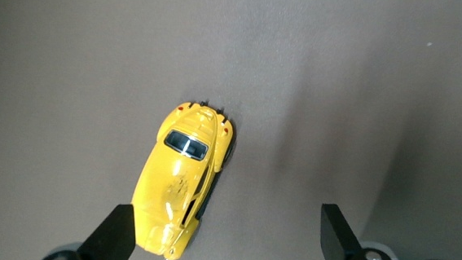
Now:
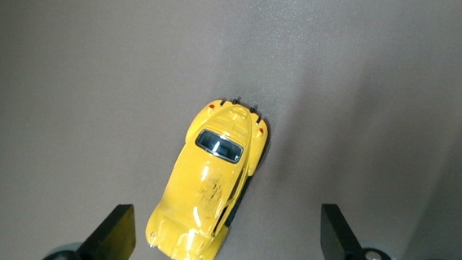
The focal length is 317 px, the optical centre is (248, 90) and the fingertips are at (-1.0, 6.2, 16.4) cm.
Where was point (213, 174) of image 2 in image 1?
[180, 171]
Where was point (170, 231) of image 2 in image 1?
[143, 224]
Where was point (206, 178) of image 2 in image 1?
[175, 175]
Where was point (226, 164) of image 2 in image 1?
[192, 161]
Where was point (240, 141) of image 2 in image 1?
[206, 140]
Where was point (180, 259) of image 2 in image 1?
[153, 250]
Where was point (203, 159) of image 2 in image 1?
[171, 157]
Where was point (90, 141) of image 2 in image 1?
[70, 142]
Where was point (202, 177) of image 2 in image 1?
[172, 174]
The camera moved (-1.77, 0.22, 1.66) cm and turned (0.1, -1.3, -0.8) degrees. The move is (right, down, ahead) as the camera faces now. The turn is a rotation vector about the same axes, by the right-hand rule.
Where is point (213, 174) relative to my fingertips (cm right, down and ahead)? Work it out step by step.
In image 1: (180, 171)
Lens distortion: small
With the camera's turn undone = (180, 171) rotated by (-0.1, 1.3, 0.8) degrees = (186, 170)
Parallax in x = 186 - 213 = -27 px
Pixels from centre = 186 - 248 = -62 px
Depth = (focal length * move right - pixels from centre * move ahead) / parallax = (317 * (-1.77) - (-62) * 1.66) / (-27) = (-561.09 - (-102.92)) / (-27) = -458.17 / (-27) = 17.0 cm
Right of the camera = (x - centre x) * depth / focal length = (213 - 248) * 17.0 / 317 = -1.9 cm
Down from the camera = (y - centre y) * depth / focal length = (174 - 90) * 17.0 / 317 = 4.5 cm
From the fingertips = (right, down, depth) - fingertips = (-1.9, 4.5, 17.0) - (-1.0, 6.2, 16.4) = (-0.9, -1.7, 0.6) cm
Between the fingers? maybe
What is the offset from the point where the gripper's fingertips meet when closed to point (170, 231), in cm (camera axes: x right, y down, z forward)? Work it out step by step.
In image 1: (143, 224)
Lens distortion: small
With the camera's turn undone = (143, 224) rotated by (-0.1, 1.3, 0.8) degrees = (149, 222)
Parallax in x = 149 - 170 = -21 px
Pixels from centre = 149 - 248 = -99 px
Depth = (focal length * move right - pixels from centre * move ahead) / parallax = (317 * (-1.77) - (-99) * 1.66) / (-21) = (-561.09 - (-164.34)) / (-21) = -396.75 / (-21) = 18.9 cm
Right of the camera = (x - centre x) * depth / focal length = (170 - 248) * 18.9 / 317 = -4.7 cm
Down from the camera = (y - centre y) * depth / focal length = (231 - 90) * 18.9 / 317 = 8.4 cm
From the fingertips = (right, down, depth) - fingertips = (-4.7, 8.4, 18.9) - (-1.0, 6.2, 16.4) = (-3.7, 2.2, 2.5) cm
Between the fingers? no
